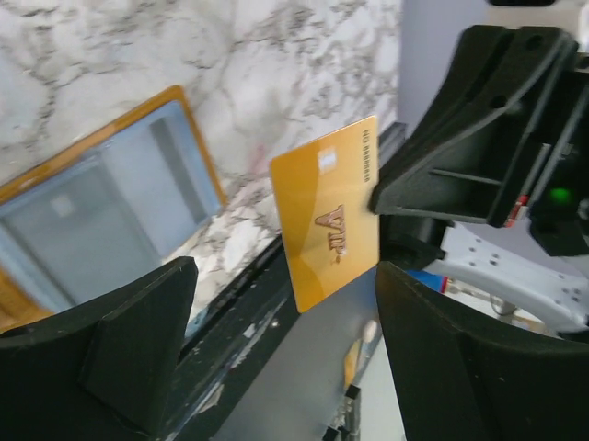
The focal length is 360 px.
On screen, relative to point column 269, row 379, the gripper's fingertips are higher.
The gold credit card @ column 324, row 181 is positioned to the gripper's right.
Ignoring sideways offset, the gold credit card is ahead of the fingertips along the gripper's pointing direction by 3 centimeters.
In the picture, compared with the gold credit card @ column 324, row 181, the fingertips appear lower.
